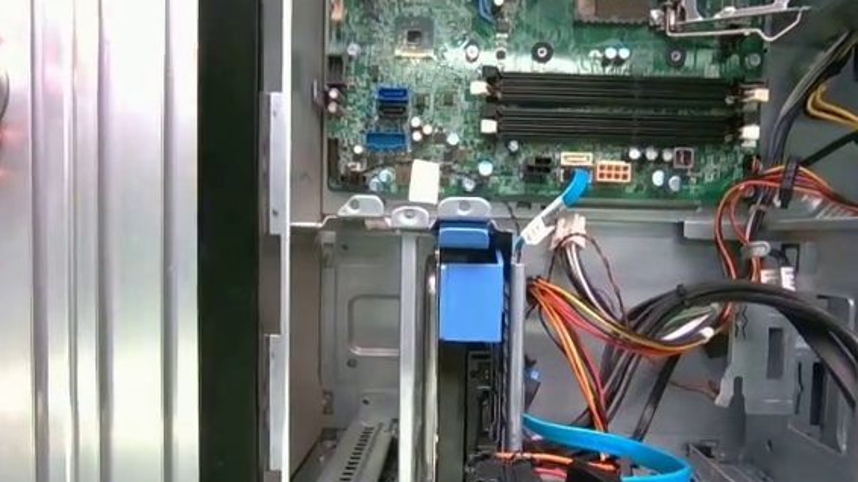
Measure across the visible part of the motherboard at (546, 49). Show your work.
True span ≈ 24.3 cm
Endpoints: (328, 48), (763, 50)
Apparent span = √((763 − 328)² + (50 − 48)²) = 435 px
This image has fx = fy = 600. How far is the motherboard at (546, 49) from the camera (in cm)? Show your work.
Depth = focal length × true span ÷ apparent span = 600 × 24.3 ÷ 435 = 33.5 cm
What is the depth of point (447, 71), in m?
0.332
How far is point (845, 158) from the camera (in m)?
0.345
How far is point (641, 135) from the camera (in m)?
0.328
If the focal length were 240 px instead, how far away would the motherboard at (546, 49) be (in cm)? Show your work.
Depth = focal length × true span ÷ apparent span = 240 × 24.3 ÷ 435 = 13.4 cm
